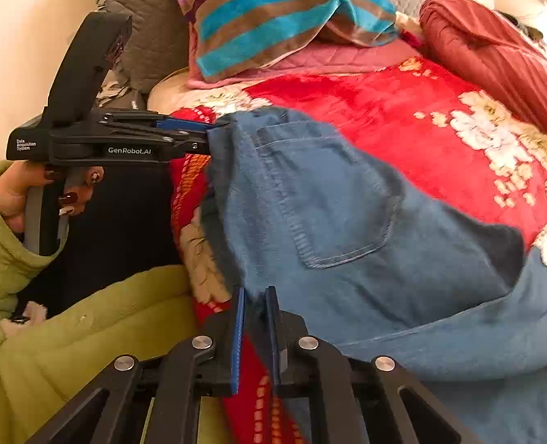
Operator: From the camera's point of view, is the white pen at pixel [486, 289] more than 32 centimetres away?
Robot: There isn't a white pen in this view.
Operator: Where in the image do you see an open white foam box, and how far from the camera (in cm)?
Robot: I don't see an open white foam box.
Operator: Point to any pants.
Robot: [338, 225]
